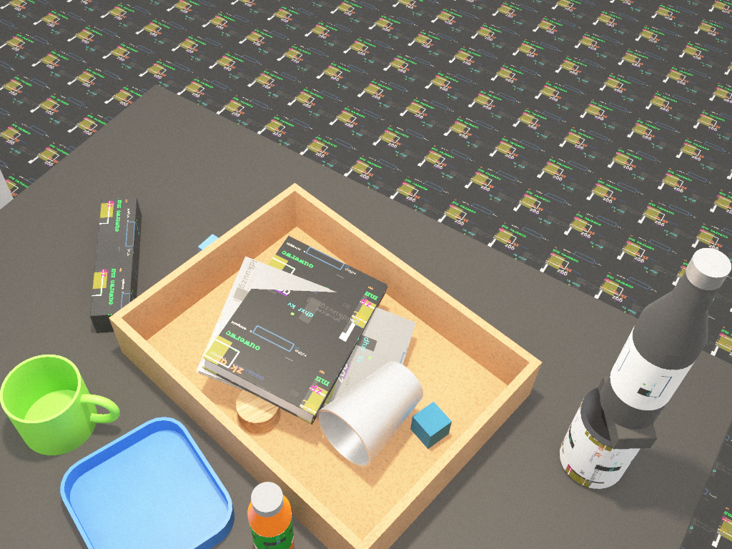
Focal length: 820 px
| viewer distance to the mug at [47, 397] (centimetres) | 96.9 |
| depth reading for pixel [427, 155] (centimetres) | 253.7 |
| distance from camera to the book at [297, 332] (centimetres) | 95.2 |
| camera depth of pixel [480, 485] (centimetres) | 92.3 |
